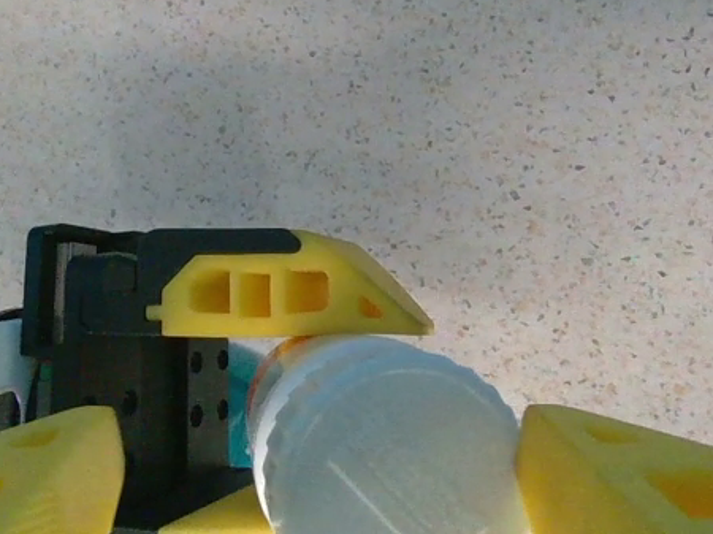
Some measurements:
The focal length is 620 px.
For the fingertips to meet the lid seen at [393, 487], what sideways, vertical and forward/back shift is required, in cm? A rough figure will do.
1 centimeter to the right, then 0 centimeters down, then 1 centimeter back

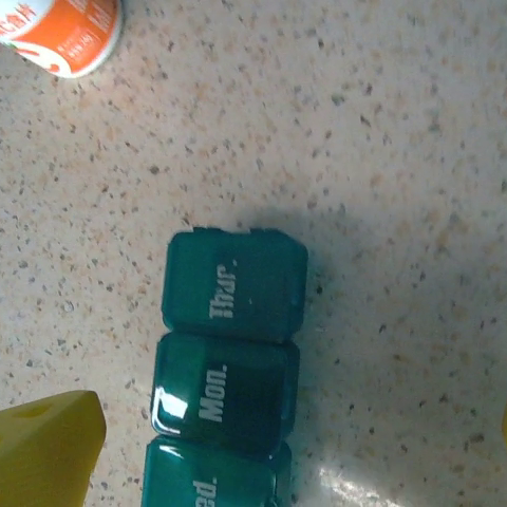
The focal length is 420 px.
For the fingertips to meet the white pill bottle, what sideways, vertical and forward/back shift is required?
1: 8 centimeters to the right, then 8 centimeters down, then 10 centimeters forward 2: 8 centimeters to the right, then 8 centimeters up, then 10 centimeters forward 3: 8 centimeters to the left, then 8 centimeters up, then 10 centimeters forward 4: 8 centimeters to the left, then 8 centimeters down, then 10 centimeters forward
3

